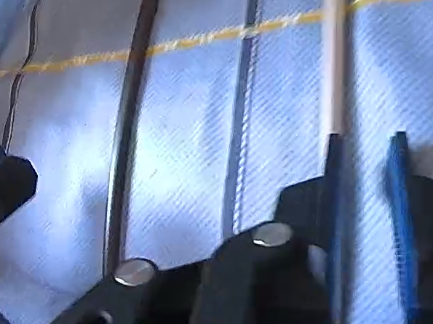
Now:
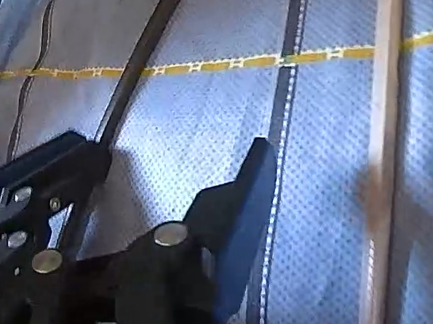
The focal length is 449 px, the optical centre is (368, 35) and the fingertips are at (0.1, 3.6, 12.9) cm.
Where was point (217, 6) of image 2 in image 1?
out of view
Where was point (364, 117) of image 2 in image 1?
[317, 71]
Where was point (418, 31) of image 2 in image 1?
out of view
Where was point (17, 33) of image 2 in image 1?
[5, 36]
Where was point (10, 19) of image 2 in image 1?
out of view
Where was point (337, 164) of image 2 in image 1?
[294, 116]
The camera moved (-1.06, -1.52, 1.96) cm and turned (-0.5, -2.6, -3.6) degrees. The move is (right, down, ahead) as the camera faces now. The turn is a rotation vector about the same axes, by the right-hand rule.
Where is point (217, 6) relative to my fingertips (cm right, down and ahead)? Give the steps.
Same point in image 1: out of view, so can't triangulate
Depth ≈ 18.6 cm
Right of the camera ≈ -6.5 cm
Down from the camera ≈ -1.3 cm
From the fingertips = (right, down, depth) - fingertips = (-6.5, -1.3, 18.6) - (0.1, 3.6, 12.9) = (-6.6, -4.9, 5.7) cm
Would the fingertips close on that exact spot? no
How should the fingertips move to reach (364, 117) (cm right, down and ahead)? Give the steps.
Same point in image 1: (317, 71)
Lens distortion: small
With the camera's turn undone = (317, 71) rotated by (0.5, 2.6, 3.6) degrees = (336, 64)
Shift in y = 64 - 117 = -53 px
Pixels from centre = 64 - 35 = 29 px
Depth = (focal length · move down - pixels from centre · move ahead) / shift = (449 · (-1.52) - 29 · 1.96) / (-53) = (-682.48 - 56.84) / (-53) = -739.32 / (-53) = 13.9 cm
Right of the camera = (x - centre x) · depth / focal length = (364 - 368) · 13.9 / 449 = -0.1 cm
Down from the camera = (y - centre y) · depth / focal length = (117 - 35) · 13.9 / 449 = 2.5 cm
From the fingertips = (right, down, depth) - fingertips = (-0.1, 2.5, 13.9) - (0.1, 3.6, 12.9) = (-0.2, -1.1, 1.0) cm
Would the fingertips close on that exact spot? maybe
